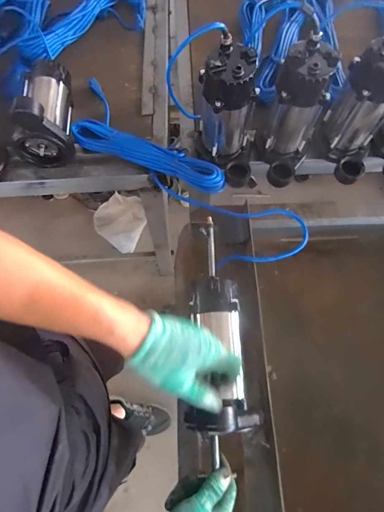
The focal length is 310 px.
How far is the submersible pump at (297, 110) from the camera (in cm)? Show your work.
Edge pixels: (320, 32), (267, 180)
True size ≈ 30.1 cm
Size in pixels = √((320 - 267)² + (180 - 32)²) = 157 px
Depth = focal length × true size / size in pixels = 310 × 30.1 / 157 = 59.4 cm
